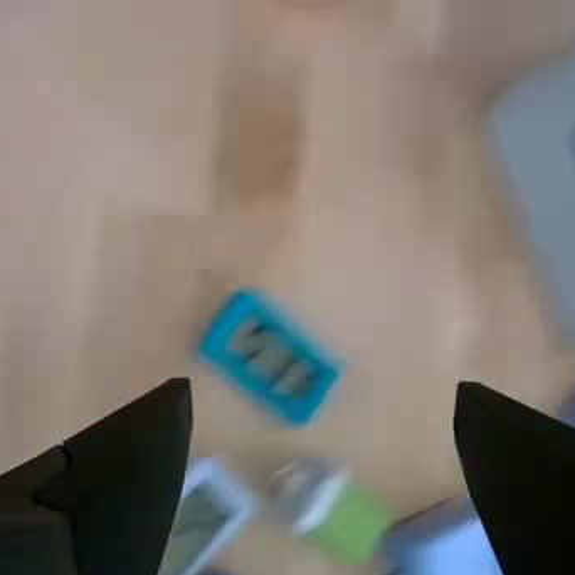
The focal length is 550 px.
**Question:** How far is the light blue clock-like block beyond where the jaws currently end, along the gripper axis in cm?
**Answer:** 14.0cm

**Question:** Relative to the hand, does the light blue clock-like block fall on the left or right?
**Answer:** Left

